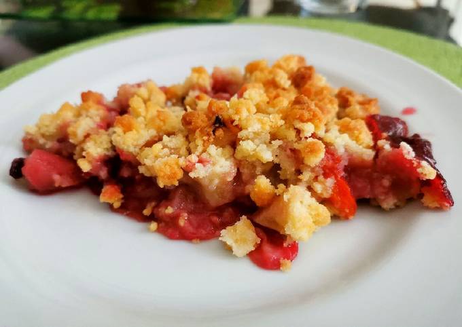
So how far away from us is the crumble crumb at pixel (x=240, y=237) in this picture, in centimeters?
23.6 centimeters
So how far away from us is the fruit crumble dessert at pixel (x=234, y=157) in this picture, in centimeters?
24.4 centimeters
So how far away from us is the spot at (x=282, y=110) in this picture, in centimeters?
24.8 centimeters
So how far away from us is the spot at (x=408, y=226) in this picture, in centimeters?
23.5 centimeters
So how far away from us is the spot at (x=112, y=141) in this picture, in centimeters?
25.7 centimeters
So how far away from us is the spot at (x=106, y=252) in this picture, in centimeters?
23.9 centimeters
